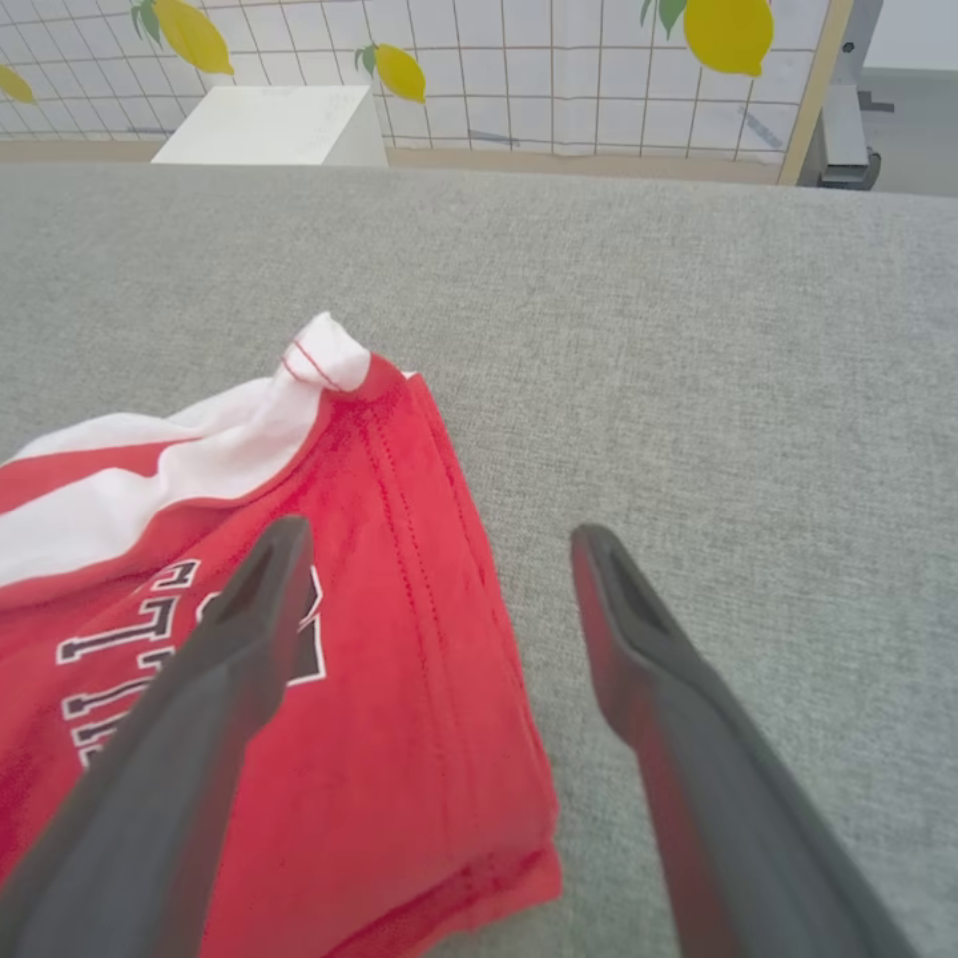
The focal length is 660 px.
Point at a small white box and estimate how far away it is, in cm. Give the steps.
Pixel: (269, 127)
Edge pixels: (180, 125), (379, 125)
Span in the image = 379 - 180 = 199 px
True span: about 24.0 cm
Depth = focal length * true span / span in the image = 660 * 24.0 / 199 = 79.6 cm
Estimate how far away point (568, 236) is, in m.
0.25
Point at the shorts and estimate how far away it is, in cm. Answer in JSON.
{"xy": [3, 693], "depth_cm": 14.1}
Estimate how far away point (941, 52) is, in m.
0.67
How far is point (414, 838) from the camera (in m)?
0.12
